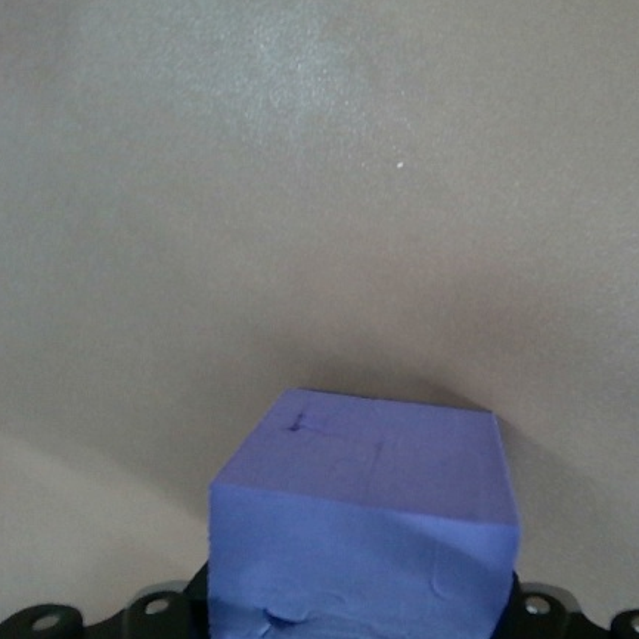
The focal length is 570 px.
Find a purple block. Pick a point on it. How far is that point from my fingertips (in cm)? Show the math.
Where the fingertips would meet: at (364, 570), depth ≈ 16.4 cm
Purple block: at (363, 532), depth ≈ 10.5 cm
Forward = object depth − fingertip depth = 10.5 − 16.4 = -5.9 cm
Right of the fingertips ≈ 0.4 cm
Down from the fingertips ≈ -3.0 cm
Total distance = √(forward² + right² + down²) = √((-5.9)² + 0.4² + (-3.0)²) = 6.6 cm
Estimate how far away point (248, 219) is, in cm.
15.6
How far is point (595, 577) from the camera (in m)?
0.17
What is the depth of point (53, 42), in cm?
15.1
